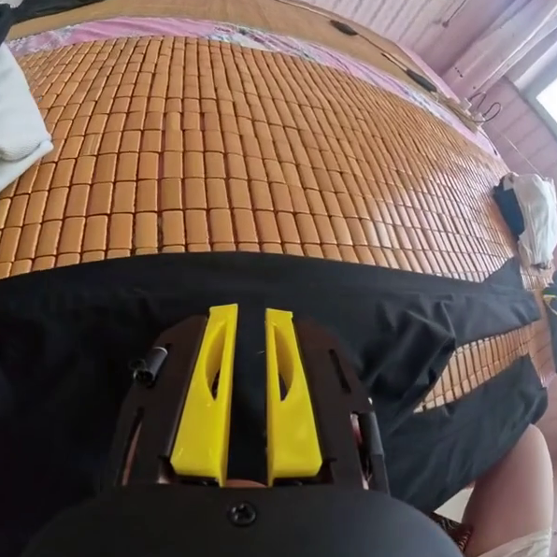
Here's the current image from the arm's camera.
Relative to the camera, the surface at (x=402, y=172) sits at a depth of 47.5 centimeters.
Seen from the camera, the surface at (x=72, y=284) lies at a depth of 18.0 centimeters.
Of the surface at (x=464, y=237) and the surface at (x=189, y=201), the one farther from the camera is the surface at (x=464, y=237).
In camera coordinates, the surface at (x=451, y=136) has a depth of 75.5 centimeters.
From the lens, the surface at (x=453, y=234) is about 47.3 centimeters away.
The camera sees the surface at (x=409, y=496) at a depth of 22.1 centimeters.
